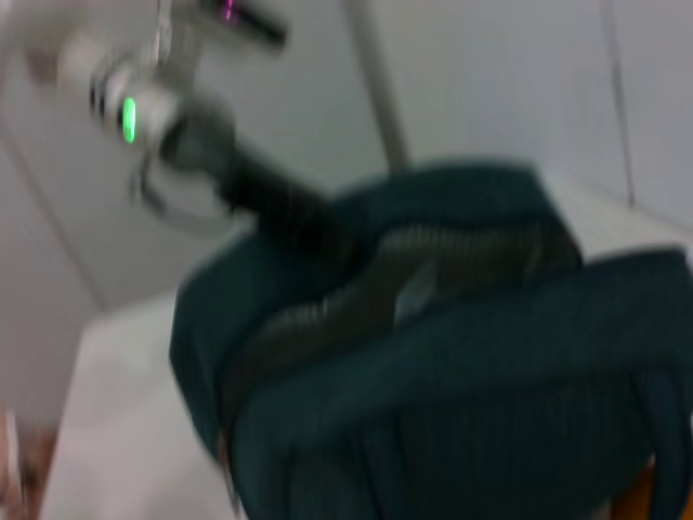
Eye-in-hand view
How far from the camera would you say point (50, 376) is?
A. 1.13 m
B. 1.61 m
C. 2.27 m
B

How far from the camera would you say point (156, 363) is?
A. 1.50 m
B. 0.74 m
B

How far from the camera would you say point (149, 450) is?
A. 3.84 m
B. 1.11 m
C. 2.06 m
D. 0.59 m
D

